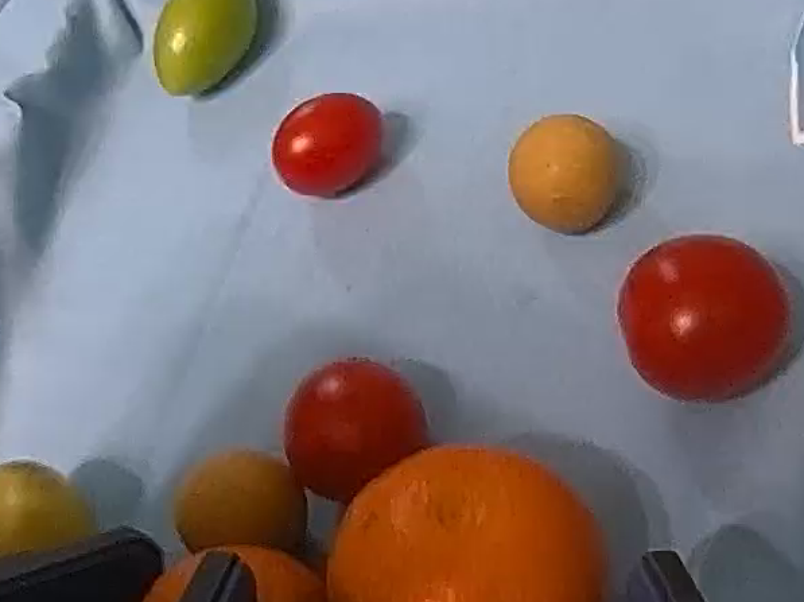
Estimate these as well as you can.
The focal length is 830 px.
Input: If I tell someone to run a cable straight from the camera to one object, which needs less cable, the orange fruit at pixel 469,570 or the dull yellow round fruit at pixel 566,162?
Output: the orange fruit
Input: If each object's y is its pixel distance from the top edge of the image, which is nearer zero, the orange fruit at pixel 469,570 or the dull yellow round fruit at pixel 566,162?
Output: the dull yellow round fruit
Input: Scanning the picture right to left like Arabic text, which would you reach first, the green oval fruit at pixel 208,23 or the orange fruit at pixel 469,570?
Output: the orange fruit
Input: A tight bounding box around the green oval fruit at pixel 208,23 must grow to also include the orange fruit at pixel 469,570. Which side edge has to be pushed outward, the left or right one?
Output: right
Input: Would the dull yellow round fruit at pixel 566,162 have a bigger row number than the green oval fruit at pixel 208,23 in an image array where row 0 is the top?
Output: yes
